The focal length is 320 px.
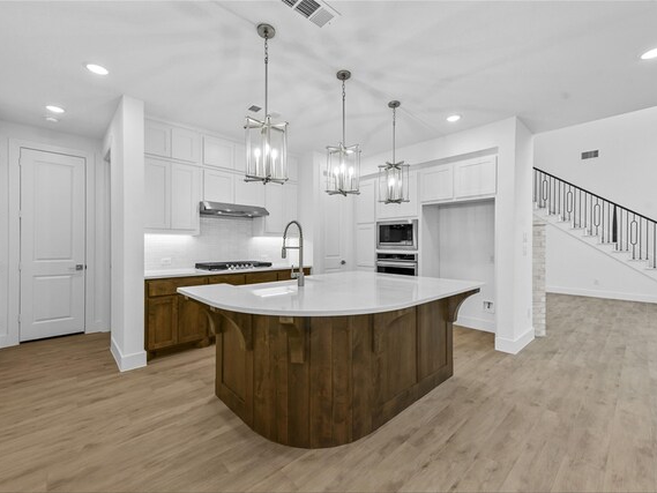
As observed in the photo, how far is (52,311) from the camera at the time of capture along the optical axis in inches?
169

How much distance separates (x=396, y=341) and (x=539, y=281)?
3.23 m

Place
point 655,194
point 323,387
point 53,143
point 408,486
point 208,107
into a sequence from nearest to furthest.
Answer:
point 408,486 < point 323,387 < point 208,107 < point 53,143 < point 655,194

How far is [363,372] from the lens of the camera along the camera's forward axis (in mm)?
2125

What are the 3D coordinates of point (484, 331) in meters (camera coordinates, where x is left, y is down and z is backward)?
(-2.29, 1.26, -4.69)

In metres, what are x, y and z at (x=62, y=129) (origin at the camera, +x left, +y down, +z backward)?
(3.52, -1.55, -4.22)

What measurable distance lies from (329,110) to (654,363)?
4.53 m

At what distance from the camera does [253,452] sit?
2002 millimetres

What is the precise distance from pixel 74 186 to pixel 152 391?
3.33m

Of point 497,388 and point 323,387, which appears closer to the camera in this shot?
point 323,387

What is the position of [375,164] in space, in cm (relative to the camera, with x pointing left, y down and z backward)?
(-82, -142, -551)

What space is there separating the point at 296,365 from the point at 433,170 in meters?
3.76

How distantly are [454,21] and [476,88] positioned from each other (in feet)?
3.68

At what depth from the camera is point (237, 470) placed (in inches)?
72.3

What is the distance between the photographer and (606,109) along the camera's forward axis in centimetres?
356

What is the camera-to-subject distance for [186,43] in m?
2.44

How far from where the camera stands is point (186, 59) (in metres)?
2.65

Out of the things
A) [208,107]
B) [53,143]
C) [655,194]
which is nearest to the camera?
[208,107]

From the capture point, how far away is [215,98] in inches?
132

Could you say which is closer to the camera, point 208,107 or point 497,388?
point 497,388

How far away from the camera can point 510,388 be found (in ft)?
9.48

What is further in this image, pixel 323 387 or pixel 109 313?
pixel 109 313

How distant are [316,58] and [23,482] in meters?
3.34
